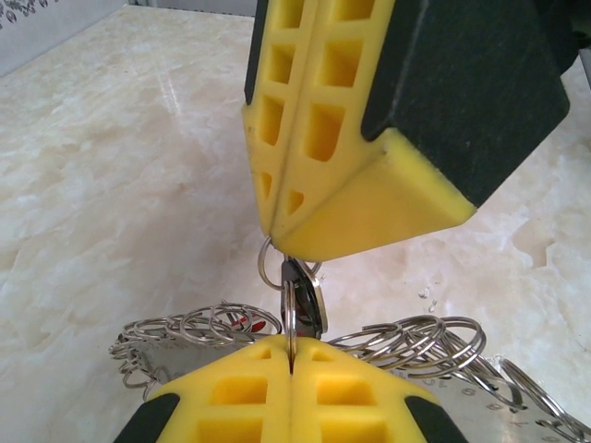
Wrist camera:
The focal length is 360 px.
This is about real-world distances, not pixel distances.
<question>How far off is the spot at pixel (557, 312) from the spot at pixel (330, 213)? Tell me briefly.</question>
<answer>Roughly 24.1 cm.</answer>
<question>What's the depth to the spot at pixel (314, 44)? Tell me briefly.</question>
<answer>6.7 cm from the camera.</answer>
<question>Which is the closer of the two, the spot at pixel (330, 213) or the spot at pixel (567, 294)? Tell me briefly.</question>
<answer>Pretty sure it's the spot at pixel (330, 213).</answer>
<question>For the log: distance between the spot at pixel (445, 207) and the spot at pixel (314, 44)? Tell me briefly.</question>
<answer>It comes to 3.8 cm.</answer>
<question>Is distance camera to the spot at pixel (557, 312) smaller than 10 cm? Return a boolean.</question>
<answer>false</answer>
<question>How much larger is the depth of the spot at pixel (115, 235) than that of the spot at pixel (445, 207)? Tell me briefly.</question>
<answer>22.4 cm behind.</answer>
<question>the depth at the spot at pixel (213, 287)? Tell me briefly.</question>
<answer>25.6 cm.</answer>
